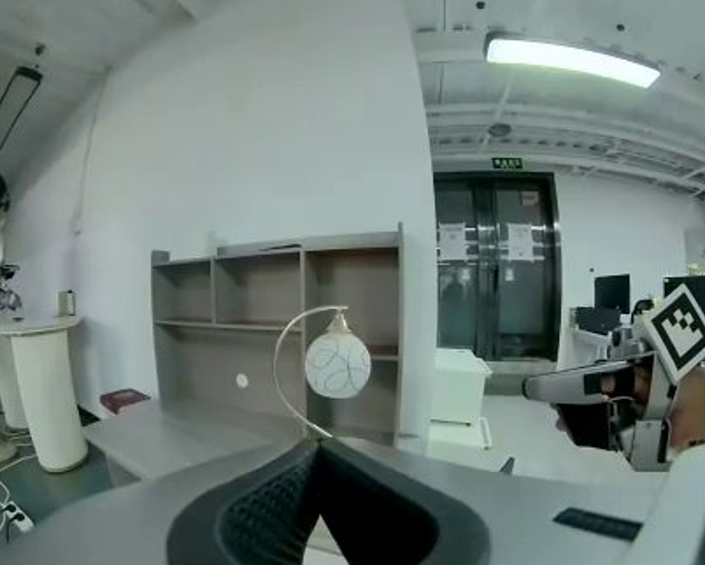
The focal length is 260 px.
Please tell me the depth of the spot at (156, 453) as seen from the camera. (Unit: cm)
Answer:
~51.2 centimeters
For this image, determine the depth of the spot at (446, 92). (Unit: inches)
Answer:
~86.3 inches
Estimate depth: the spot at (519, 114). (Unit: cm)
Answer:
~229.6 centimeters
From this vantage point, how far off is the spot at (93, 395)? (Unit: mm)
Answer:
~1106 millimeters
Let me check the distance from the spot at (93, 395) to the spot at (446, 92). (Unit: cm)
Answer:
~369.4 centimeters
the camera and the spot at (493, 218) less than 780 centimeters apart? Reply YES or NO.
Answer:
YES
